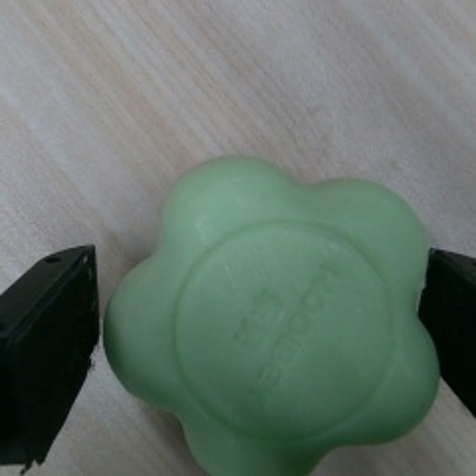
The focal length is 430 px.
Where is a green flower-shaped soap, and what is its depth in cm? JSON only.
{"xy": [272, 322], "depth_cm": 7.5}
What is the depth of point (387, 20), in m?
0.108
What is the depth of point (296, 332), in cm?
7.5
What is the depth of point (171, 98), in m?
0.109
